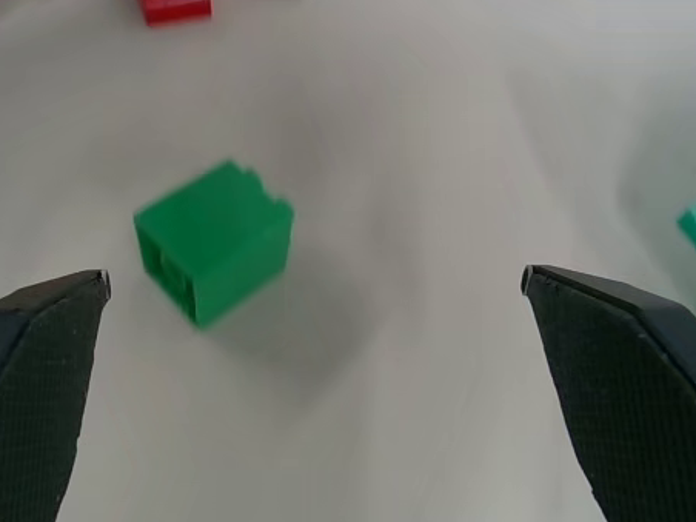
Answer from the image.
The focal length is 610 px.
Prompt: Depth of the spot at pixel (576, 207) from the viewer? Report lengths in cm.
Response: 23.6 cm

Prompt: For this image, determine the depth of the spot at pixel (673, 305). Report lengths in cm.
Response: 8.4 cm

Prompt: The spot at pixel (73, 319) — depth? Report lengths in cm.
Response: 8.3 cm

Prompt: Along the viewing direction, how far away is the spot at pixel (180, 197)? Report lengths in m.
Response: 0.172 m

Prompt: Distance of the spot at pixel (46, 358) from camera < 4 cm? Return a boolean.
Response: false

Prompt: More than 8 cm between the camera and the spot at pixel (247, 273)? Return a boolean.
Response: true

